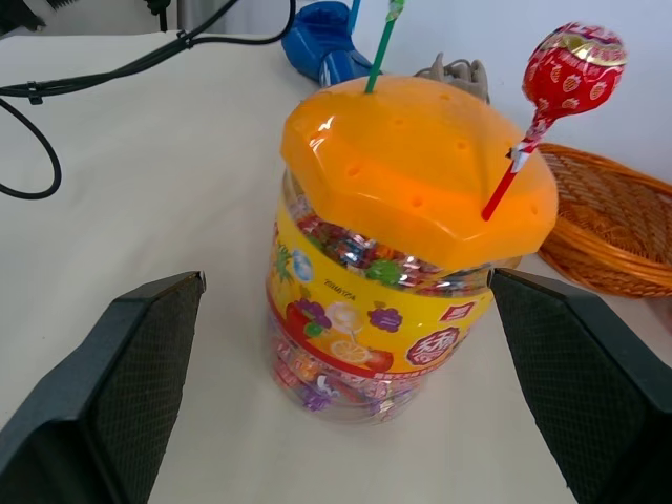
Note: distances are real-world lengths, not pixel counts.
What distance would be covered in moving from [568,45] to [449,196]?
0.203 ft

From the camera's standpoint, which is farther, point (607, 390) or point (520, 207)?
point (520, 207)

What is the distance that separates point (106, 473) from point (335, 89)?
19.5cm

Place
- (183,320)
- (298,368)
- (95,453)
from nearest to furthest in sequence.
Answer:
1. (95,453)
2. (183,320)
3. (298,368)

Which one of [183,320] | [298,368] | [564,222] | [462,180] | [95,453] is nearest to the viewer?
[95,453]

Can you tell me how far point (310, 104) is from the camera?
0.206 metres

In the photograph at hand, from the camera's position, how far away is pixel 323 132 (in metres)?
0.186

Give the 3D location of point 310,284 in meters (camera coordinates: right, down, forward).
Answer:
(-0.010, 0.018, 0.218)

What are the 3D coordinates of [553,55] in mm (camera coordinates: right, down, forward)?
(73, -64, 134)

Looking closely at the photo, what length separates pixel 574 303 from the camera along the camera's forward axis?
0.238 ft

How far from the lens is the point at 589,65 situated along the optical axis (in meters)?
0.130

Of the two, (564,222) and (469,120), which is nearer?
(469,120)

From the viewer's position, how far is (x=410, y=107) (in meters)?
0.191

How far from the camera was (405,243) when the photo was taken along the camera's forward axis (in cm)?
16.9

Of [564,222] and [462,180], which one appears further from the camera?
[564,222]

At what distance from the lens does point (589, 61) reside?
129 mm

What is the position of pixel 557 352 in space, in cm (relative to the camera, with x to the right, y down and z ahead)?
(4.1, 1.8, 7.4)

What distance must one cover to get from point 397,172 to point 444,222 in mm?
28

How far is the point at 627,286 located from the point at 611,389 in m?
0.462

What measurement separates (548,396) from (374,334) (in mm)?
143

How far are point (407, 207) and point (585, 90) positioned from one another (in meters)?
0.069

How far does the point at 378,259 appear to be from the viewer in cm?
18.5

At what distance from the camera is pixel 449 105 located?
197 millimetres
